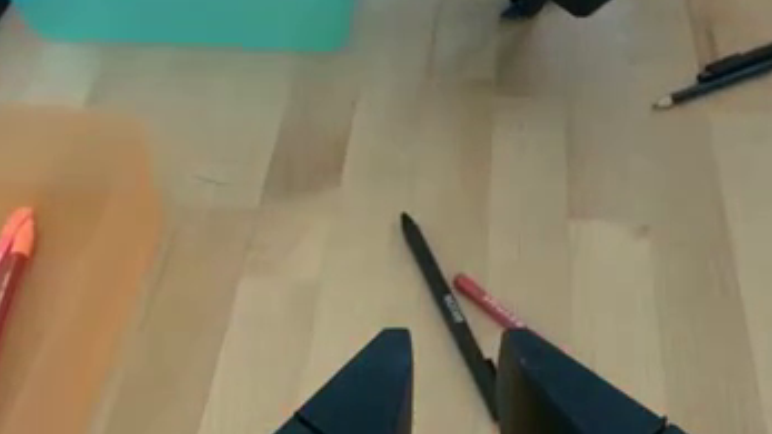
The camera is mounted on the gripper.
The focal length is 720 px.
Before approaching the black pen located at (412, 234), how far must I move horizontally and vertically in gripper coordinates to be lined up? 0.1 centimetres right, 8.5 centimetres down.
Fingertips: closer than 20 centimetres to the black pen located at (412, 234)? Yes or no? No.
